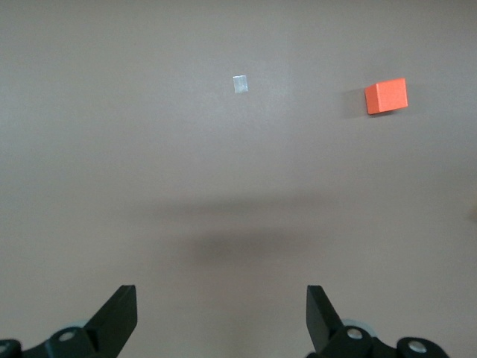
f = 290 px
**Tell me how to nudge the arm so it's aiming right at the small white scrap. Round it.**
1 centimeter to the right and 21 centimeters up in the gripper frame.

**how far do the fingers have to go forward to get to the small white scrap
Round it.**
It's 38 centimeters.

